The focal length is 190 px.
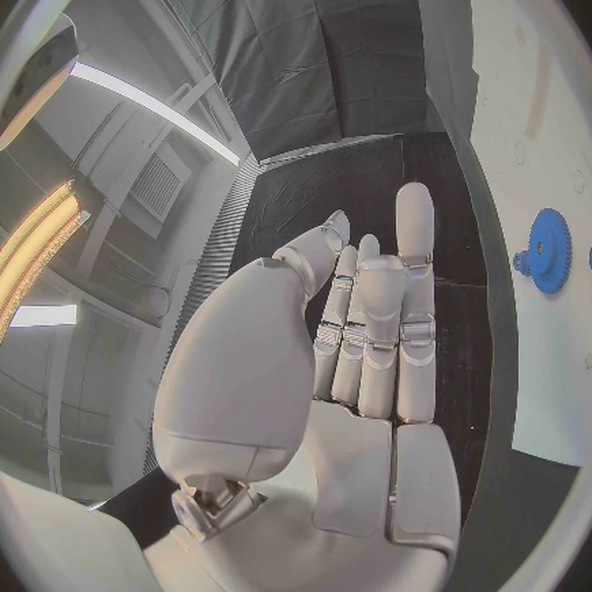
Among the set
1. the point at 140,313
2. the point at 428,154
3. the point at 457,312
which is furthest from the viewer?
the point at 140,313

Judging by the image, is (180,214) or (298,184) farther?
(180,214)

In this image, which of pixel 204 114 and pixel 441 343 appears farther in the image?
pixel 204 114

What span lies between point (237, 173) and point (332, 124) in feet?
3.20

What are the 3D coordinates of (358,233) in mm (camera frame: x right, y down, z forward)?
(281, -225, 780)

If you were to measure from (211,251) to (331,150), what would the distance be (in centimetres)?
101.1

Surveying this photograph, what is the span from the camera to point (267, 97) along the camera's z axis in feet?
2.76

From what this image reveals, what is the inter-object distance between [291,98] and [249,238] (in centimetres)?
73.3

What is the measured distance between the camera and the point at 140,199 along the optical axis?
1.23 metres

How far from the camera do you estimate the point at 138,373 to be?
3.644 feet

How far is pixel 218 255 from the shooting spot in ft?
3.94

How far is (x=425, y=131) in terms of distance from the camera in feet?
2.52

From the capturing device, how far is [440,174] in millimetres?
679

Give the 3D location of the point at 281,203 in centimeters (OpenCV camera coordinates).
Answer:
(-9.1, -45.3, 106.7)

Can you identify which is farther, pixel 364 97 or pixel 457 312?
pixel 364 97

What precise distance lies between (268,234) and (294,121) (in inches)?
24.34

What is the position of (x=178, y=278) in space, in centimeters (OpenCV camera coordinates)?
(-103.1, -12.3, 142.6)

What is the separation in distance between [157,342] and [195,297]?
0.56m

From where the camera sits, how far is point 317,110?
2.856ft

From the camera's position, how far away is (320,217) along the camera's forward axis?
89.6 cm

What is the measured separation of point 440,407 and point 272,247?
3.137 ft

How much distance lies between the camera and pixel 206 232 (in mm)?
1409

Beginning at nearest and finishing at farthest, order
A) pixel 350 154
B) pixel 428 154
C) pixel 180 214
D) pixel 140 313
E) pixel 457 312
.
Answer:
pixel 457 312 → pixel 428 154 → pixel 350 154 → pixel 140 313 → pixel 180 214
